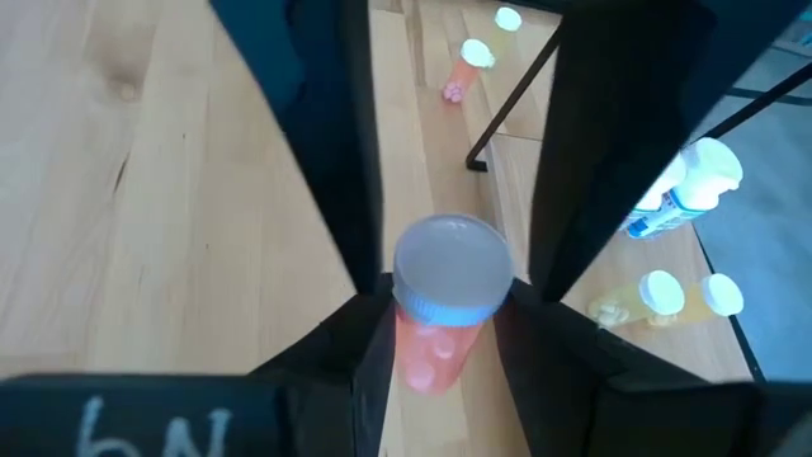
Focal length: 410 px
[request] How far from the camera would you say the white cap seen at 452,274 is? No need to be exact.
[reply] 9 centimeters.
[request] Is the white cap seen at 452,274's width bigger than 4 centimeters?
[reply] No.
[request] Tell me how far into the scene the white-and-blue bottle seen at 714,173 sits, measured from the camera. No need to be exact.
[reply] 28 centimeters.
